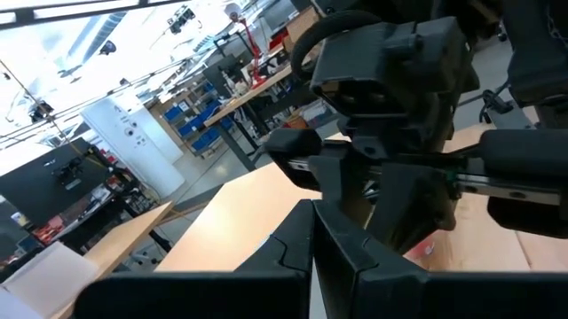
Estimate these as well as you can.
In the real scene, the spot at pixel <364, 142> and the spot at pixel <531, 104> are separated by 42.1 centimeters, point to point.
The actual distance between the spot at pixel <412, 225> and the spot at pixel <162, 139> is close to 560.5 centimeters.
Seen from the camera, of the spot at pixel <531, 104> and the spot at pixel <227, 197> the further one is the spot at pixel <227, 197>.
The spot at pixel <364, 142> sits 17.3 centimeters from the camera.
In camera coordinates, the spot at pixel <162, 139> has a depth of 523.6 centimeters.
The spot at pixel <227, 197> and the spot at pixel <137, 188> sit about 138.3 centimeters from each other.
